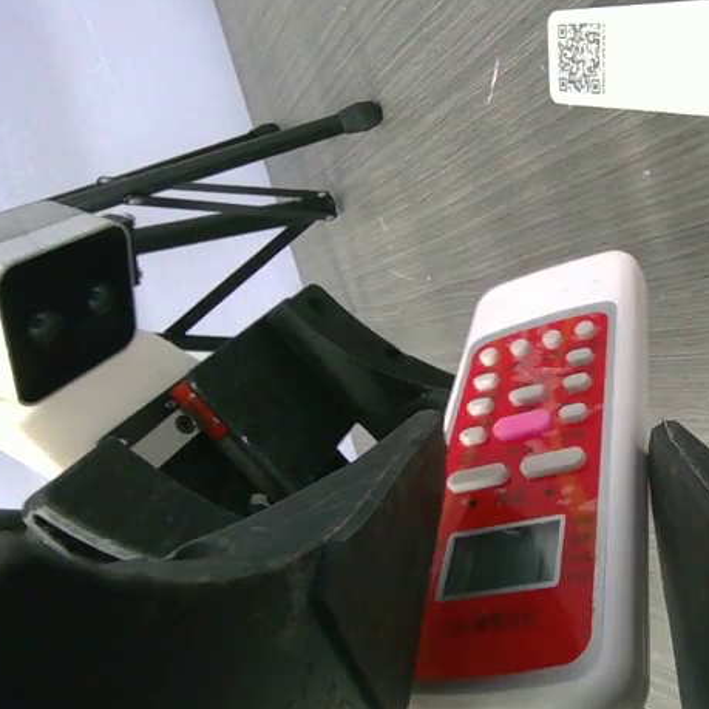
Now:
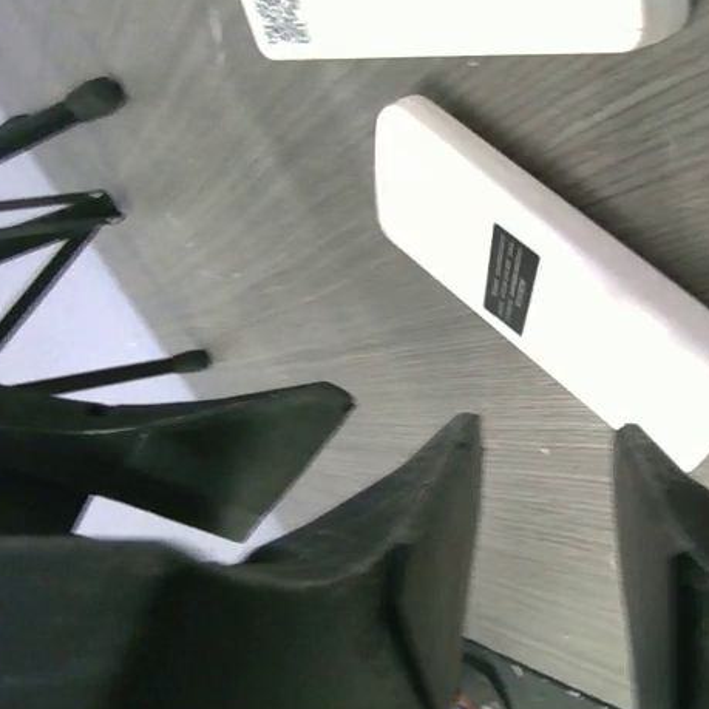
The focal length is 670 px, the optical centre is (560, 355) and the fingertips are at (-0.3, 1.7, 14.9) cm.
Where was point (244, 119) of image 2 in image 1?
[492, 148]
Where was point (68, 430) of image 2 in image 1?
[371, 363]
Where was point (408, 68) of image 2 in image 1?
[668, 124]
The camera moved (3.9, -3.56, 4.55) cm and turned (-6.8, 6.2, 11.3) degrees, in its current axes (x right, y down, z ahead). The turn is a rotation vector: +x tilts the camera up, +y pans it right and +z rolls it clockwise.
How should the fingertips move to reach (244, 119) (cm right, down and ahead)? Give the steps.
Same point in image 1: (492, 148)
Lens distortion: small
With the camera's turn undone = (492, 148) rotated by (6.8, -6.2, -11.3) degrees = (363, 78)
Parallax in x = 363 − 244 = 119 px
Pixels from centre = 363 − 560 = -197 px
Depth = (focal length × move right − pixels from centre × move ahead) ÷ parallax = (670 × 3.9 − (-197) × 4.55) ÷ 119 = (2613 − (-896.35)) ÷ 119 = 3509.35 ÷ 119 = 29.5 cm
Right of the camera = (x − centre x) × depth ÷ focal length = (244 − 560) × 29.5 ÷ 670 = -13.9 cm
Down from the camera = (y − centre y) × depth ÷ focal length = (119 − 355) × 29.5 ÷ 670 = -10.4 cm
From the fingertips = (right, down, depth) − fingertips = (-13.9, -10.4, 29.5) − (-0.3, 1.7, 14.9) = (-13.6, -12.1, 14.6) cm
Would the fingertips close on that exact spot? no
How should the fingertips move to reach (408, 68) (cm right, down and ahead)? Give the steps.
Same point in image 1: (668, 124)
Lens distortion: small
With the camera's turn undone = (668, 124) rotated by (6.8, -6.2, -11.3) degrees = (541, 23)
Parallax in x = 541 − 408 = 133 px
Pixels from centre = 541 − 560 = -19 px
Depth = (focal length × move right − pixels from centre × move ahead) ÷ parallax = (670 × 3.9 − (-19) × 4.55) ÷ 133 = (2613 − (-86.45)) ÷ 133 = 2699.45 ÷ 133 = 20.3 cm
Right of the camera = (x − centre x) × depth ÷ focal length = (408 − 560) × 20.3 ÷ 670 = -4.6 cm
Down from the camera = (y − centre y) × depth ÷ focal length = (68 − 355) × 20.3 ÷ 670 = -8.7 cm
From the fingertips = (right, down, depth) − fingertips = (-4.6, -8.7, 20.3) − (-0.3, 1.7, 14.9) = (-4.3, -10.4, 5.4) cm
Would the fingertips close on that exact spot? no
